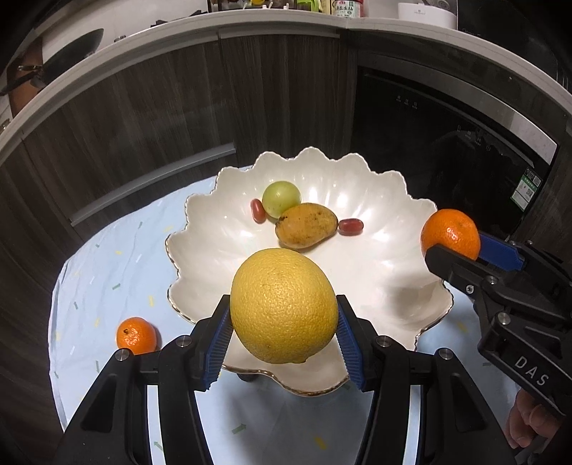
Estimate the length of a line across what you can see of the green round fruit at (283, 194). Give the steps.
Physical span ≈ 4.8 cm
Endpoints: (264, 208), (296, 186)
Span in the image = √((296 − 264)² + (208 − 186)²) = 39 px
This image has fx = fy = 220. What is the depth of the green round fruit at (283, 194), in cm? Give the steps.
Depth = focal length × physical span ÷ span in the image = 220 × 4.8 ÷ 39 = 27.1 cm
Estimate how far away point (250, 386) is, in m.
0.170
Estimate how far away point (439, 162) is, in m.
0.428
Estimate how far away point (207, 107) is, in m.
0.470
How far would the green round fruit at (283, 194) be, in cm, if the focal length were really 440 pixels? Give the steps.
Depth = focal length × physical span ÷ span in the image = 440 × 4.8 ÷ 39 = 54.2 cm
